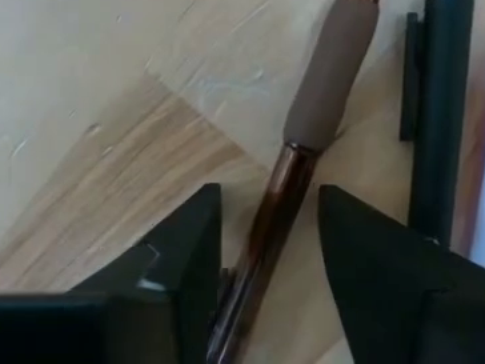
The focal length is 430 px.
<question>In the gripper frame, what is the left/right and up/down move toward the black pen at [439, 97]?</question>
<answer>Just 3.2 centimetres to the right and 3.1 centimetres up.</answer>
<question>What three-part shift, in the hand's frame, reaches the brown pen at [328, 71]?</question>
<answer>Move 1.0 centimetres to the right, 3.6 centimetres up and 1.0 centimetres back.</answer>
